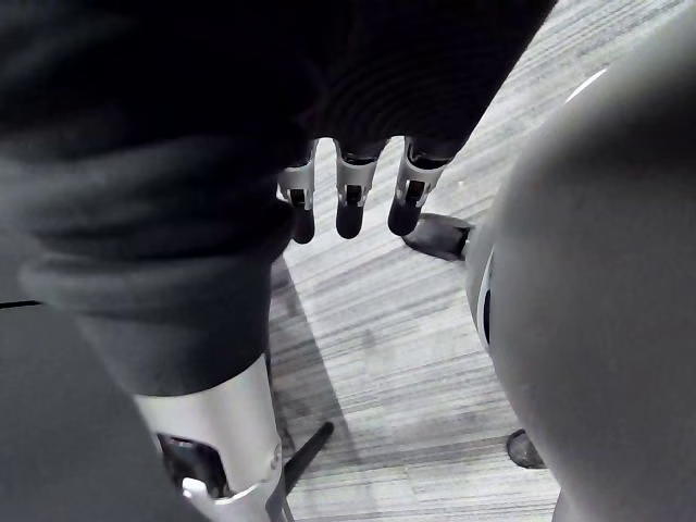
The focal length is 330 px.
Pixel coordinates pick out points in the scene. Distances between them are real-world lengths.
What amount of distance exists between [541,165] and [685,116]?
0.05m

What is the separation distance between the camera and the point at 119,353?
0.06m

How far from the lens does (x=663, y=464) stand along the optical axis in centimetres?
7.2

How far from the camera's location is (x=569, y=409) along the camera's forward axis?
10.0cm

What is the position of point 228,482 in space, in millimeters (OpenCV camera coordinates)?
(-25, 46, 72)

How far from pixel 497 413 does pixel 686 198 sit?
1.849 feet

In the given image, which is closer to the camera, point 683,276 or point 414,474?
point 683,276

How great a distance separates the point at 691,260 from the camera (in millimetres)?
71

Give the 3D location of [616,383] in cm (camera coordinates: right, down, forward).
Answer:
(7.2, 2.8, 8.4)

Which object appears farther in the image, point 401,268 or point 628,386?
point 401,268

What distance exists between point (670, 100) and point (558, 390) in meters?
0.09

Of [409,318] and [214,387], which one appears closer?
[214,387]

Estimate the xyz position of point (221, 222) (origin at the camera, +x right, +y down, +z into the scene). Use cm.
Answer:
(-1.9, -0.8, 5.2)

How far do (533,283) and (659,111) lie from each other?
59 mm

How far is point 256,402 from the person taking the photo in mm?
71

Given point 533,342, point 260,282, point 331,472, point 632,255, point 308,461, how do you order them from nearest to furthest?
point 260,282
point 632,255
point 533,342
point 308,461
point 331,472

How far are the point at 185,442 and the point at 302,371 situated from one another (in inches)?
25.94

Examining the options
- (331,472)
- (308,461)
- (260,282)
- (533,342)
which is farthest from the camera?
(331,472)

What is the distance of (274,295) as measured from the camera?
712 mm

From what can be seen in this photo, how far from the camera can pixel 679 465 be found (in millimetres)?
69

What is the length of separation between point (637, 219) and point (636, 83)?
0.04 metres

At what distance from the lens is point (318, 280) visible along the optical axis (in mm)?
663

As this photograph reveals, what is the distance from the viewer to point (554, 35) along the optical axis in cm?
46.5
